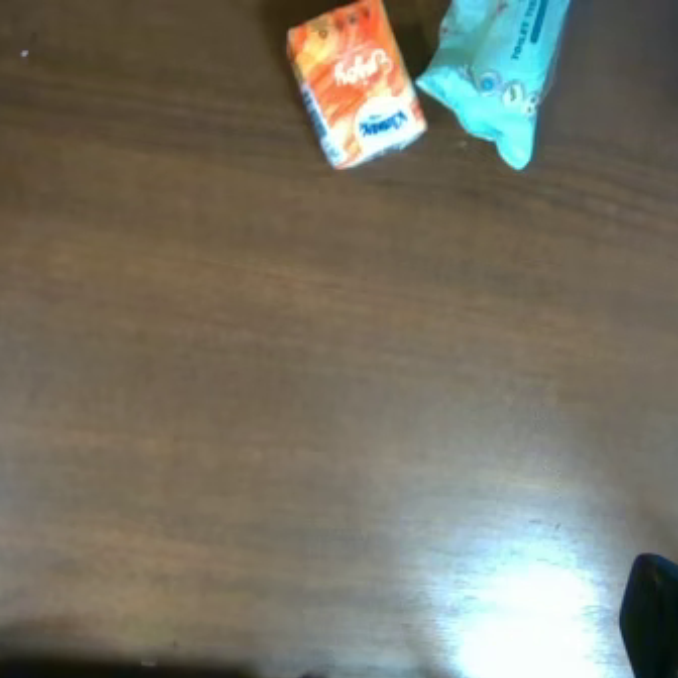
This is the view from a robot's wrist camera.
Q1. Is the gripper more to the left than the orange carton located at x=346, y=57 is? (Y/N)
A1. Y

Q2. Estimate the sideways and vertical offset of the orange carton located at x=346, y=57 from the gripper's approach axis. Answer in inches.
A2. 0.9 to the right; 2.6 up

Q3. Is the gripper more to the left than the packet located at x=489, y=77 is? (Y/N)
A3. Y

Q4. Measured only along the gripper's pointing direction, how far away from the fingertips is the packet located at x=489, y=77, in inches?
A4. 11.7

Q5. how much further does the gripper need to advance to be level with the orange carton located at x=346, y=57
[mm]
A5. 306

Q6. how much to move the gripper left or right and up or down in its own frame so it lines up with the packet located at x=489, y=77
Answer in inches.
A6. 3.8 to the right; 2.2 up

